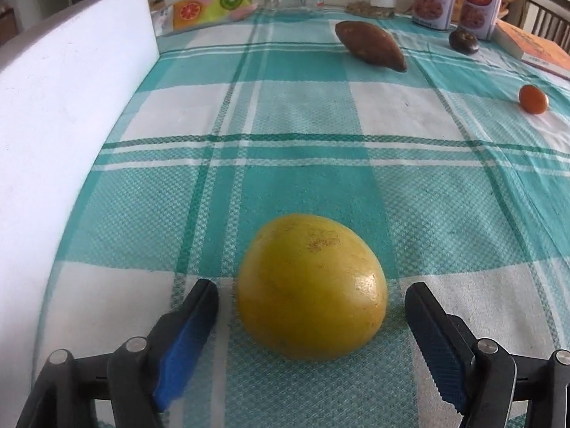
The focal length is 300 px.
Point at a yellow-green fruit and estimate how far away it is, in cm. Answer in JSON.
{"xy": [312, 290], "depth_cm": 8.5}
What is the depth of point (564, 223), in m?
0.145
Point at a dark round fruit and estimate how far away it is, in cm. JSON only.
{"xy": [463, 41], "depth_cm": 30.3}
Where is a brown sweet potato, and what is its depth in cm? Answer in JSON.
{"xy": [367, 41], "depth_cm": 24.3}
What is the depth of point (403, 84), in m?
0.236
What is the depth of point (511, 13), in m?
1.554
